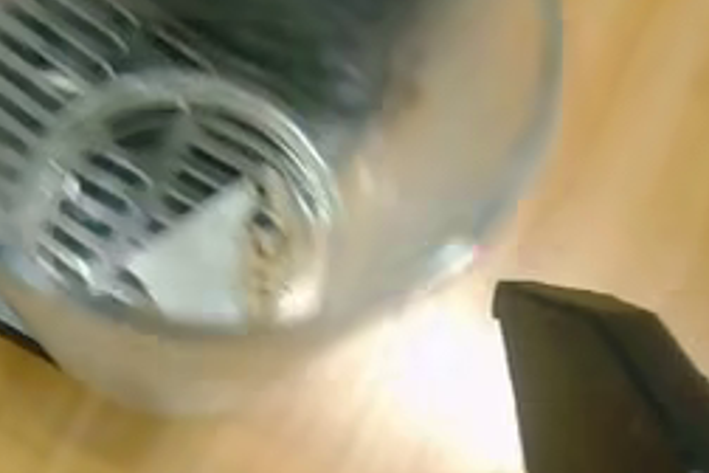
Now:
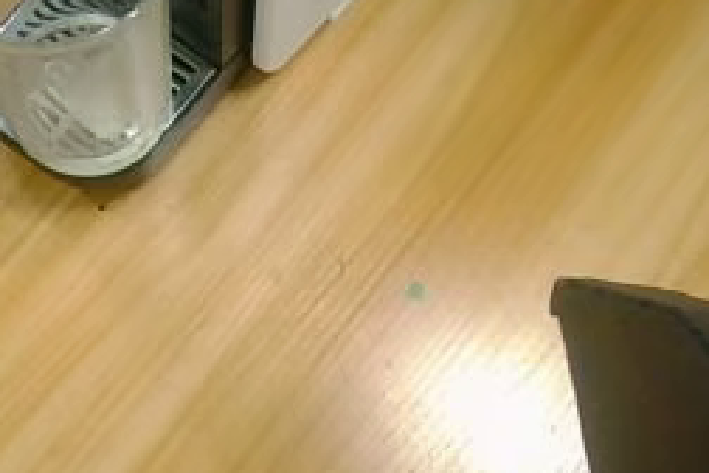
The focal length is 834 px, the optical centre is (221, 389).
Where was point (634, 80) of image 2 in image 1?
out of view
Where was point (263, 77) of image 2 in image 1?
[410, 116]
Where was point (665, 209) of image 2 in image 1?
out of view
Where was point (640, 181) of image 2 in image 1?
out of view
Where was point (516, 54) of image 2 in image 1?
out of view
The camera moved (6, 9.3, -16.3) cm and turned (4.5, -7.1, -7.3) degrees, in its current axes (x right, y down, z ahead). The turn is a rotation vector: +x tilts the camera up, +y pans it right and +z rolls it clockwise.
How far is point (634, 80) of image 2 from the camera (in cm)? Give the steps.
Same point in image 1: out of view, so can't triangulate
Depth by eye: about 36.6 cm
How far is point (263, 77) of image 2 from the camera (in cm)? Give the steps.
Same point in image 1: (410, 116)
Lens distortion: small
Corrected for the turn = (410, 116) rotated by (-4.5, 7.1, 7.3) degrees = (547, 211)
Parallax in x = 547 - 263 = 284 px
Pixels from centre = 547 - 221 = 326 px
Depth = (focal length * move right - pixels from centre * move ahead) / parallax = (834 * 6 - 326 * (-16.3)) / 284 = (5004 - (-5313.8)) / 284 = 10317.8 / 284 = 36.3 cm
